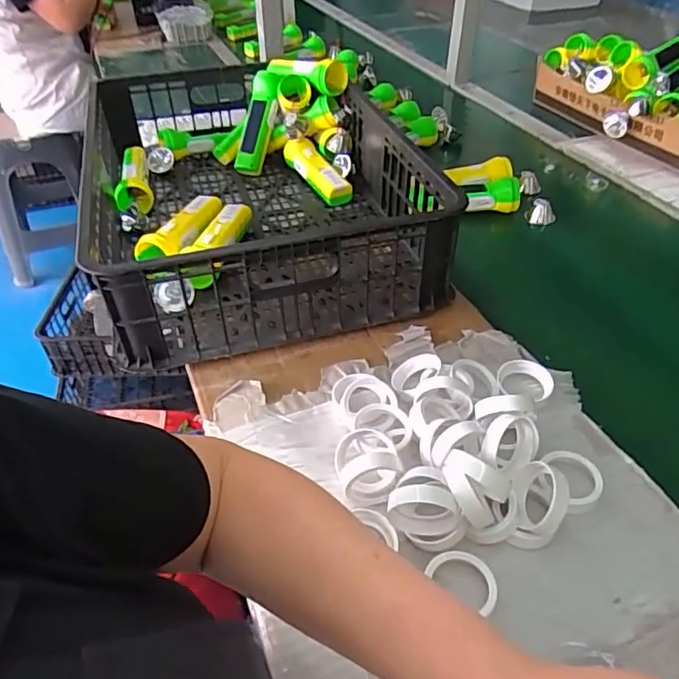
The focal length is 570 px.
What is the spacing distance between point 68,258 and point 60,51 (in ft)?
1.82

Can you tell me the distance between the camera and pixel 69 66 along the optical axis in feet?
3.87

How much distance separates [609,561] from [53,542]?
0.39 metres

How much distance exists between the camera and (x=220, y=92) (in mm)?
843

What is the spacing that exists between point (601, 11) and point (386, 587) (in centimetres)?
264.0

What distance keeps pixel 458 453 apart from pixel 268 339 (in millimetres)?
256

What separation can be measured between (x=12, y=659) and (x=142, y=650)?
0.04 m

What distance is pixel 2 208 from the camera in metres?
1.38

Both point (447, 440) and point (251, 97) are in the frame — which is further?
point (251, 97)

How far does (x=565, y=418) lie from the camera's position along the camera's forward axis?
0.53 metres

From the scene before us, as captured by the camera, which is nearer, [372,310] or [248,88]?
[372,310]

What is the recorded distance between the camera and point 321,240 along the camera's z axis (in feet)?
1.76

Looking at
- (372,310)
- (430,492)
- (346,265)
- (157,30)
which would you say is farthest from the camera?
(157,30)

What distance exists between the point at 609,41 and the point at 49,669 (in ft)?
3.36

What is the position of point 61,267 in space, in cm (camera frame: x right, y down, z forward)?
(-75.7, -19.7, 154.3)

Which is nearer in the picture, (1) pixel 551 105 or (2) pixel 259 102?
(2) pixel 259 102

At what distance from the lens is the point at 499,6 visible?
229.6cm

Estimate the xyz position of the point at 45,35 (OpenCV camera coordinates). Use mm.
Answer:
(-567, -585, 1089)

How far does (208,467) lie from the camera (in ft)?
1.10

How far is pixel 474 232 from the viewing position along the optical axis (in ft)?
2.68

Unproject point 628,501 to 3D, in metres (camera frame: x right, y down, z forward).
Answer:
(0.233, 0.131, 0.460)

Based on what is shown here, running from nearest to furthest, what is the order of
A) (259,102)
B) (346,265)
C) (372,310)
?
1. (372,310)
2. (346,265)
3. (259,102)

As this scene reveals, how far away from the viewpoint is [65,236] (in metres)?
1.51
